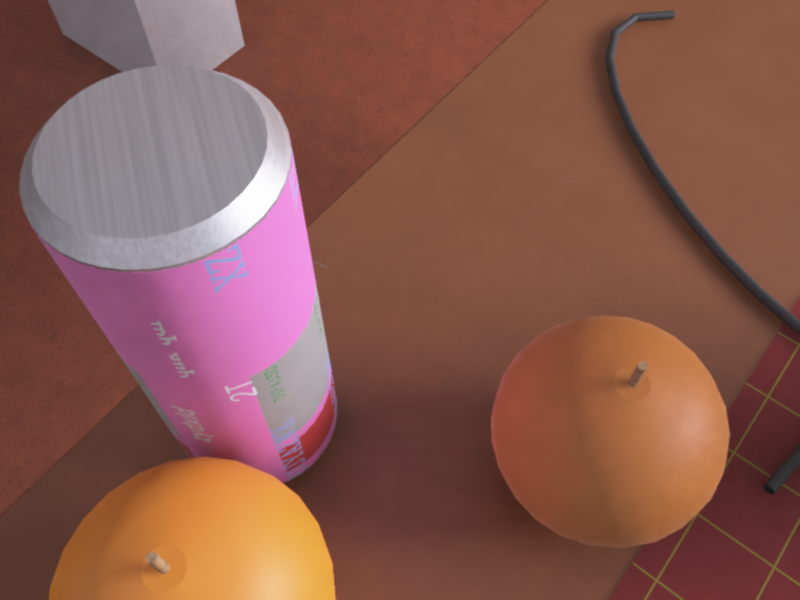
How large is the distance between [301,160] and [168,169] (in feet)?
4.738

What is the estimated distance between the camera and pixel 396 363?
0.894 ft

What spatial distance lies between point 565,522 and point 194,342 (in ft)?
0.366

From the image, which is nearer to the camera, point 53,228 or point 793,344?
point 53,228

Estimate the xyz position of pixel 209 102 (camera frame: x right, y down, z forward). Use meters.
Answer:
(-0.038, -0.040, 0.154)

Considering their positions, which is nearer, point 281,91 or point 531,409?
point 531,409

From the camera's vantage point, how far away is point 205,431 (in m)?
0.203

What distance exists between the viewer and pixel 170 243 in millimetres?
137

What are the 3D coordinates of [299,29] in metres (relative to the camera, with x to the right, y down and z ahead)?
(-0.233, -0.627, 1.768)

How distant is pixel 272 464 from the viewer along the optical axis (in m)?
0.229

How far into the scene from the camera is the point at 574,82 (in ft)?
1.141

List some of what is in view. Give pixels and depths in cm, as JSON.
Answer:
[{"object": "can", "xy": [192, 257], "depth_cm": 13.8}]

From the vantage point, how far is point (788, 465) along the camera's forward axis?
9.75 inches

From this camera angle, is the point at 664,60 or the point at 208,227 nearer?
the point at 208,227

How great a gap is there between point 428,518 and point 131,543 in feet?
0.325

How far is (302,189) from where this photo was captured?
1.516 metres

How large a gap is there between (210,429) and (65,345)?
1252 mm

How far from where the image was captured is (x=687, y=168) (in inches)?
12.61
